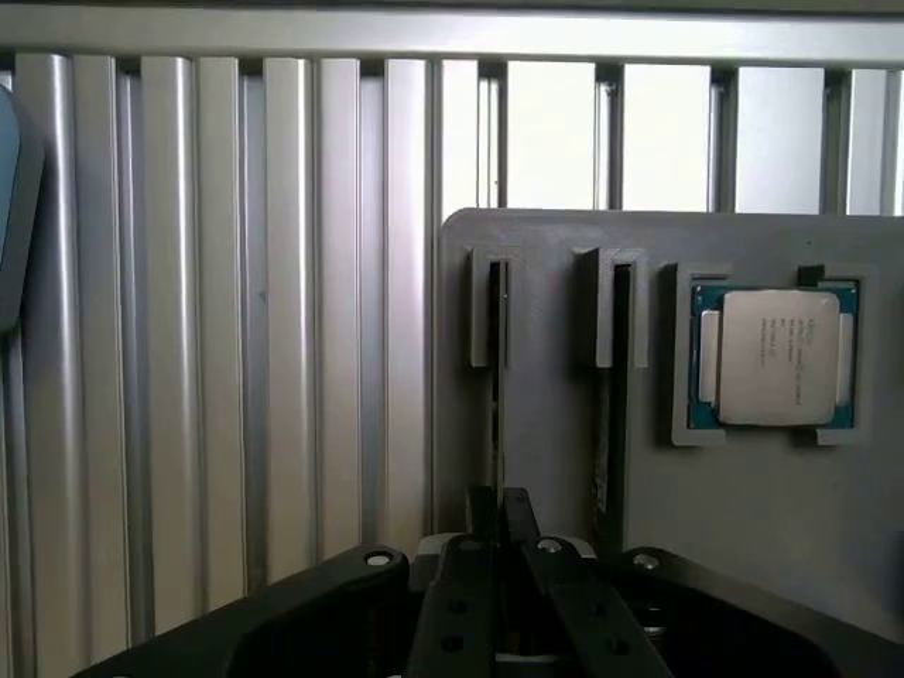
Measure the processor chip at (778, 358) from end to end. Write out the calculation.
True span: about 4.2 cm
Edge pixels: (776, 426), (781, 290)
Span in pixels = sqrt((781 - 776)^2 + (426 - 290)^2) = 136 px
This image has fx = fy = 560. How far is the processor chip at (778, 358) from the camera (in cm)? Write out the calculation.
Distance from the camera = focal length * true span / span in pixels = 560 * 4.2 / 136 = 17.3 cm
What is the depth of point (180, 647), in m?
0.075
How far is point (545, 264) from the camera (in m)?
0.182
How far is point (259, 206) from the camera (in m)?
0.190
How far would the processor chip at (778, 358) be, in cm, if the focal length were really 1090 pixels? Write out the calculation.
Distance from the camera = focal length * true span / span in pixels = 1090 * 4.2 / 136 = 33.7 cm
